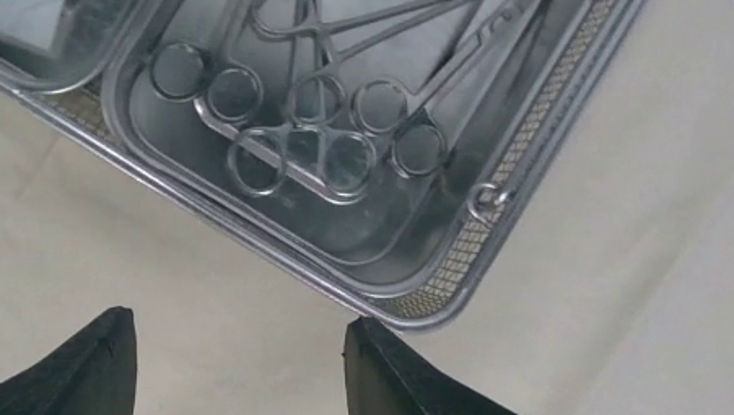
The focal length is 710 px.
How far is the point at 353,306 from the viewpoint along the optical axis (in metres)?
0.28

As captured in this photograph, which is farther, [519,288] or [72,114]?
[519,288]

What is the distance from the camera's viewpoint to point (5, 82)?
0.799ft

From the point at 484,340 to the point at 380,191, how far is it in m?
0.10

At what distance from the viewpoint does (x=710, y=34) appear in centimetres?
39.8

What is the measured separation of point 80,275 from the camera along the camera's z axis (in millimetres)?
311

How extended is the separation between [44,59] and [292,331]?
0.17m

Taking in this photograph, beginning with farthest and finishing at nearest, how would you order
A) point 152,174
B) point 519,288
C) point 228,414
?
point 519,288 > point 228,414 > point 152,174

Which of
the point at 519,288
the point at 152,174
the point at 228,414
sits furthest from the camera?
the point at 519,288

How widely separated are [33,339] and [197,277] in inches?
3.24

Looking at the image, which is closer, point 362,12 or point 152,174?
point 152,174

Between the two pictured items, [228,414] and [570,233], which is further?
[570,233]

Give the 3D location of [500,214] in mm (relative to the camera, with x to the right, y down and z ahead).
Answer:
(53, 3, 302)

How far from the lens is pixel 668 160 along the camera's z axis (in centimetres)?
39.3

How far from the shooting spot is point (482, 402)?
3.85 inches

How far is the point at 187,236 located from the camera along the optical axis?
0.33m

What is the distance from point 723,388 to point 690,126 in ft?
0.46

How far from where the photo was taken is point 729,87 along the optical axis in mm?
401

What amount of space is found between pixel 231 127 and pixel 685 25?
9.45 inches

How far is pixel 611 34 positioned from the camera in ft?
1.03

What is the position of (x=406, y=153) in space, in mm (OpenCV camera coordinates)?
(17, -25, 349)

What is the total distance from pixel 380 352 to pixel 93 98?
0.19 meters

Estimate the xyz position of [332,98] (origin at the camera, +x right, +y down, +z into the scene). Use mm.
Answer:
(-18, -52, 341)
